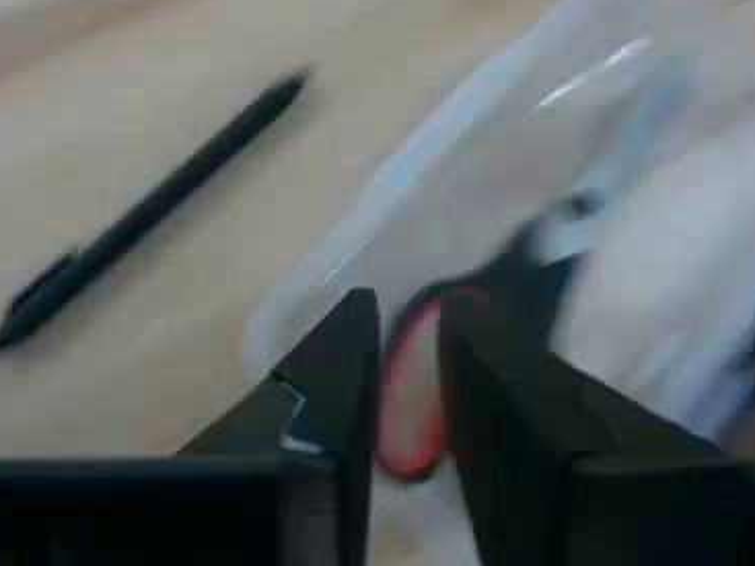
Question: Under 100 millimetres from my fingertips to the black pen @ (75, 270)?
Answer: No.

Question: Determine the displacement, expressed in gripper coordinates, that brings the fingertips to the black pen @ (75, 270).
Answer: Left 108 millimetres, then down 48 millimetres, then forward 118 millimetres.

